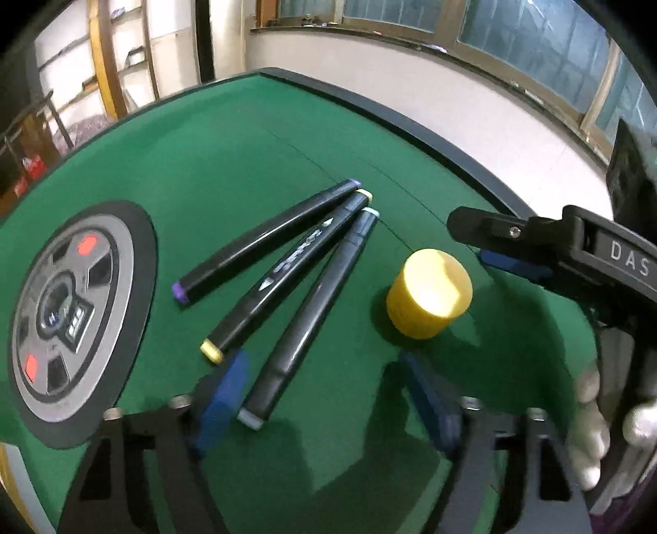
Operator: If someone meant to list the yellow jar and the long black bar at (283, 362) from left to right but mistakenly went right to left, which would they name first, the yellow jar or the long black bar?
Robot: the yellow jar
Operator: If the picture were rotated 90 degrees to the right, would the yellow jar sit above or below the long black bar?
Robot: below
